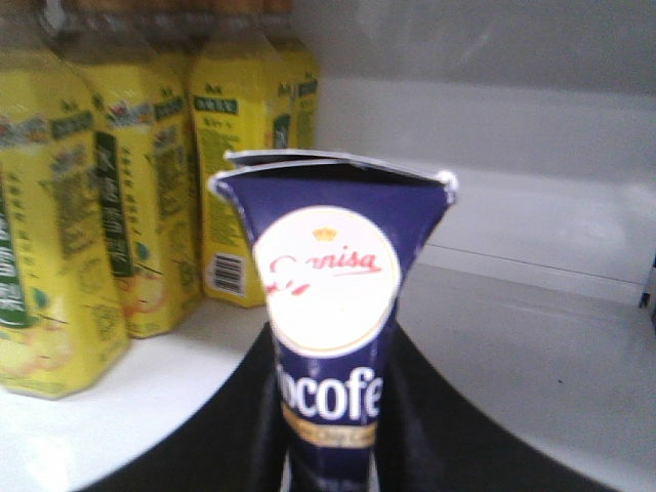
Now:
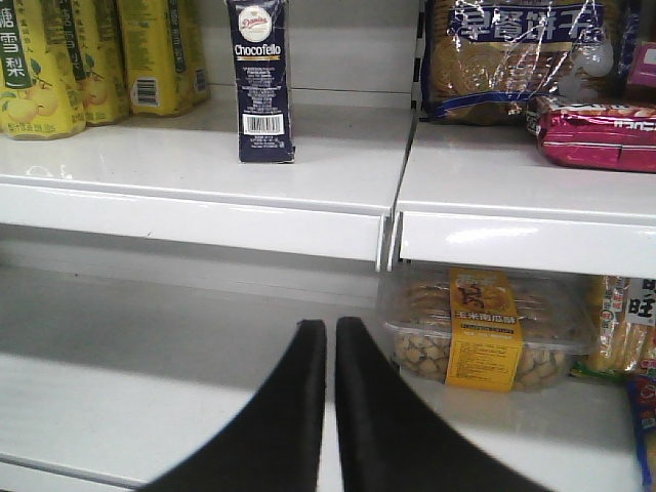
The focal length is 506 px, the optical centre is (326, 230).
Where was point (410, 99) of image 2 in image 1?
[640, 292]
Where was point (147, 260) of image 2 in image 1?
hidden
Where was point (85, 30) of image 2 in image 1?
[138, 208]
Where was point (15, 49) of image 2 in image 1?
[10, 272]
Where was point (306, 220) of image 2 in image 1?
out of view
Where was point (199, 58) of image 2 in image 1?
hidden
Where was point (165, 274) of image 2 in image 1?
hidden
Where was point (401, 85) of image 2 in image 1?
[627, 270]
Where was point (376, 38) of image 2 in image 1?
[597, 198]
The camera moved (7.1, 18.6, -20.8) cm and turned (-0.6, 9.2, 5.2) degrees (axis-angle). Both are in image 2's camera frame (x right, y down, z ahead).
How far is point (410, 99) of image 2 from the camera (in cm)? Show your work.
Match in image 1: (640, 292)
Lens distortion: small
With the camera's turn undone = (640, 292) rotated by (0.6, -9.2, -5.2) degrees = (540, 259)
Shift in y = 259 - 99 = 160 px
Pixels from centre = 259 - 230 = 29 px
Depth = (focal length * move down - pixels from centre * move ahead) / shift = (506 * 18.6 - 29 * (-20.8)) / 160 = (9411.6 - (-603.2)) / 160 = 10014.8 / 160 = 62.6 cm
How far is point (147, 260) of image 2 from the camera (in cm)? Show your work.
Match in image 1: hidden, so can't triangulate
Depth by eye: about 81.6 cm
